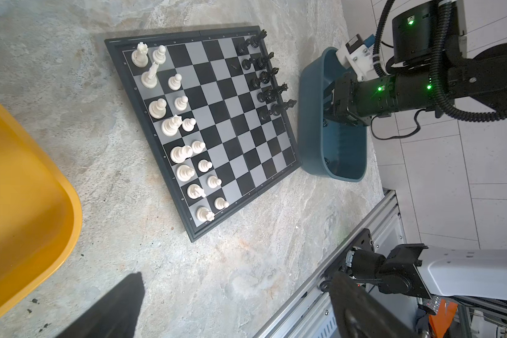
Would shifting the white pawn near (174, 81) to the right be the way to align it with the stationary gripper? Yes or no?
yes
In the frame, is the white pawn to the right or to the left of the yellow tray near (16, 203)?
right
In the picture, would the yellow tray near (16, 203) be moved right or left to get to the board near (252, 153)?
right
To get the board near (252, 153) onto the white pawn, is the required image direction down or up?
up
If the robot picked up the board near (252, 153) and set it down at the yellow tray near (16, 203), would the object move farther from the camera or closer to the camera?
closer
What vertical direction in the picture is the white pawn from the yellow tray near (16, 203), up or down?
up
